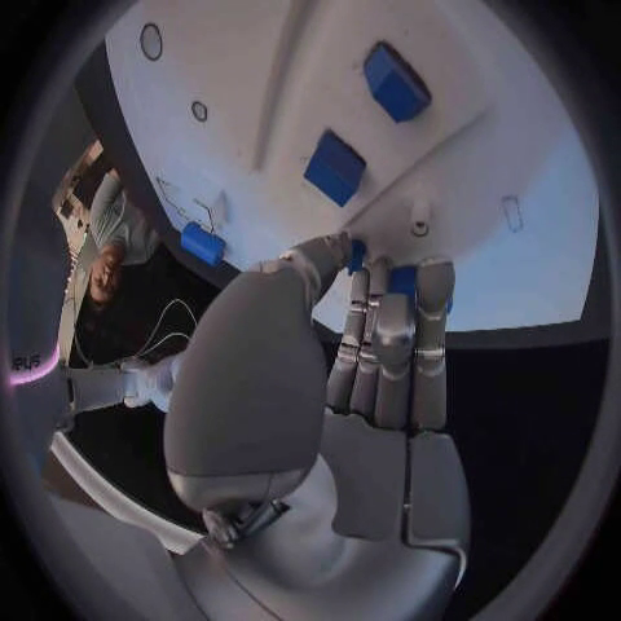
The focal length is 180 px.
Operator: Estimate the camera's range to the spot at (x=466, y=321). Answer in a sentence.
Robot: From the lens, the spot at (x=466, y=321) is about 132 mm away.
Operator: What's the z-distance of the spot at (x=440, y=242) from the camera? Answer in a sentence.
Robot: The estimated depth of the spot at (x=440, y=242) from the camera is 88 mm.
Operator: Next, the distance between the spot at (x=249, y=183) and the spot at (x=452, y=225). Answer in a sentence.
Robot: The 3D distance between the spot at (x=249, y=183) and the spot at (x=452, y=225) comes to 137 mm.
Operator: What's the distance to the spot at (x=452, y=225) from the camera position? Answer in a sentence.
Robot: The image puts the spot at (x=452, y=225) at a depth of 75 mm.
